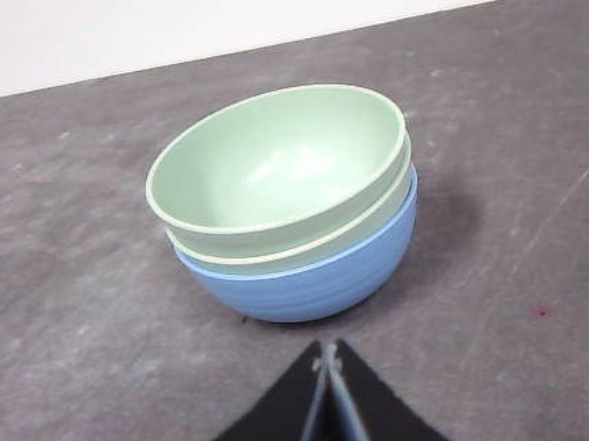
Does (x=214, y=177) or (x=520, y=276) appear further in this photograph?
(x=214, y=177)

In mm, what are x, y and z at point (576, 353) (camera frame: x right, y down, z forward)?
(123, 58, 261)

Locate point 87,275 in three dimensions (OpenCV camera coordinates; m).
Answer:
(-0.144, 0.039, 0.439)

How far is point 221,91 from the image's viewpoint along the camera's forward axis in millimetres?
699

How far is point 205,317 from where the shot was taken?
36.1cm

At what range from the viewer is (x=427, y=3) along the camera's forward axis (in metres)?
0.719

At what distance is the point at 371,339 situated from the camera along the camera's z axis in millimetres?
305

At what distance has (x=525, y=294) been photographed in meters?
0.299

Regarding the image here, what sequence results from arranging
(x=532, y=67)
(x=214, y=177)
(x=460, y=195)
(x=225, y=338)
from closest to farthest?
(x=225, y=338), (x=214, y=177), (x=460, y=195), (x=532, y=67)

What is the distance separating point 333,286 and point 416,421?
0.647 ft

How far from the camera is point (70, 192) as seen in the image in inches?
22.58

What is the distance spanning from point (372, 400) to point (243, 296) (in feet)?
0.662

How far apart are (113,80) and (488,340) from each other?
0.723 m

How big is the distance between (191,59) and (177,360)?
0.585 metres

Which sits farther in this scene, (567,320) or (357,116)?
(357,116)

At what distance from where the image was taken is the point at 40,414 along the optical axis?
0.330 m

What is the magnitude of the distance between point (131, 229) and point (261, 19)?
40.5 centimetres

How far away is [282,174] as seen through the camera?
378 mm

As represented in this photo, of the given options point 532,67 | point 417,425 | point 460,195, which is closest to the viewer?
point 417,425

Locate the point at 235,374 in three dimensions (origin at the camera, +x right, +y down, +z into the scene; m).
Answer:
(-0.030, 0.079, 0.313)

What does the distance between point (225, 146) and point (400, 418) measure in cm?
28.9

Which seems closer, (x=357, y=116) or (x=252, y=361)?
(x=252, y=361)

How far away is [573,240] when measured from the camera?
322mm
